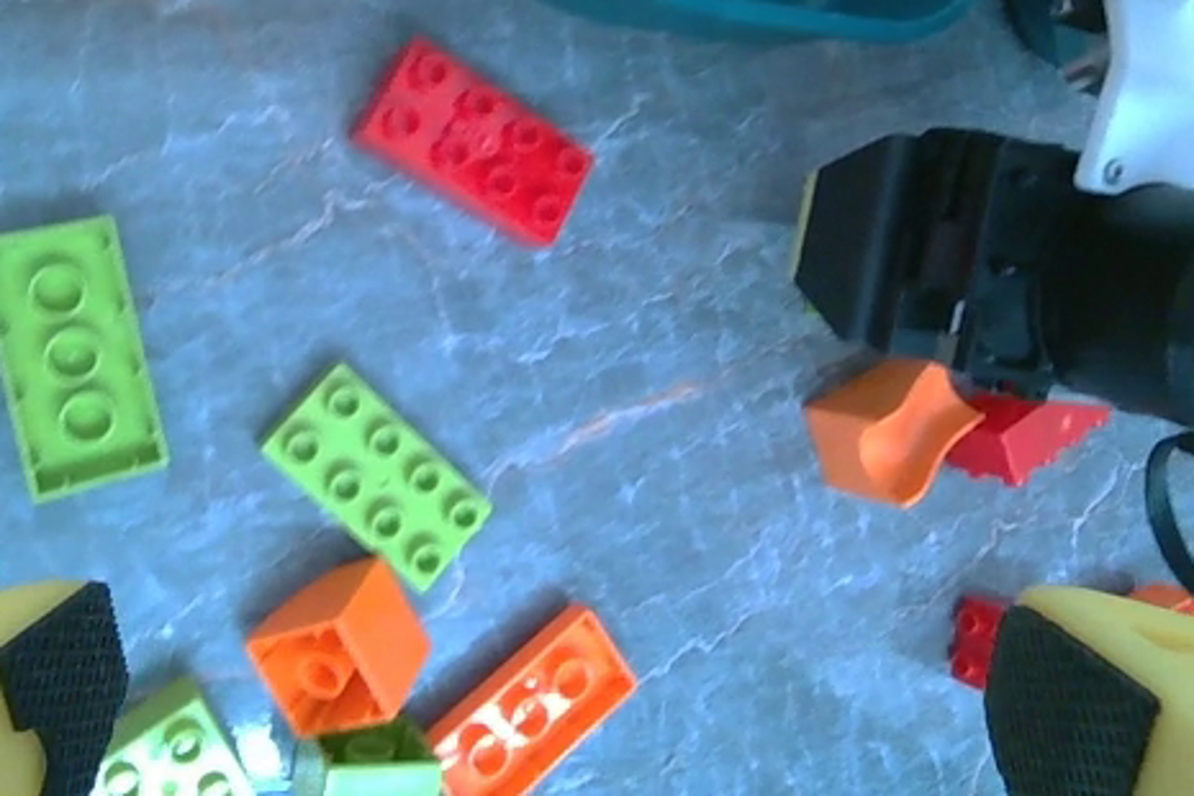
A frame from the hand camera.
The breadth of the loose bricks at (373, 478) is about 3.3 centimetres.
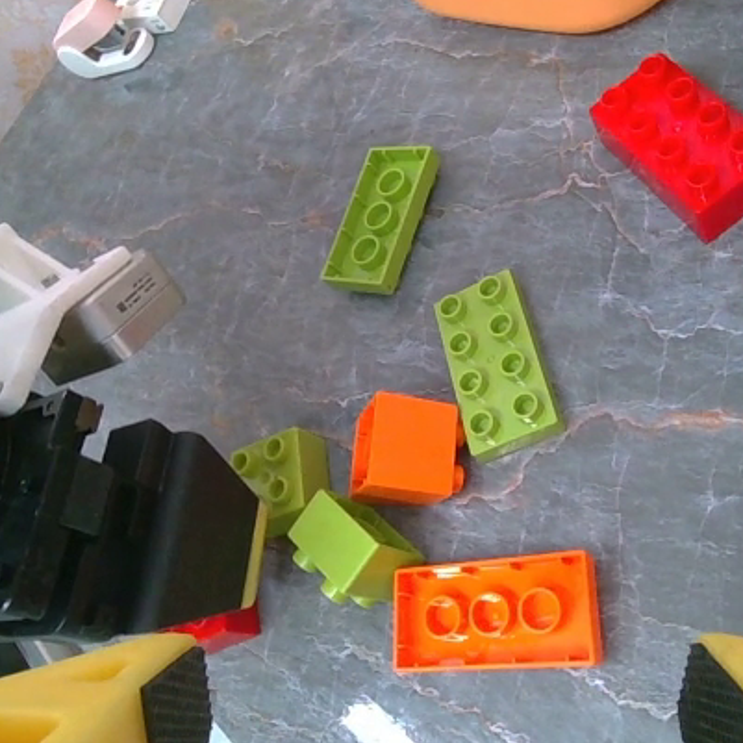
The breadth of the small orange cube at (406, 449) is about 3.9 centimetres.
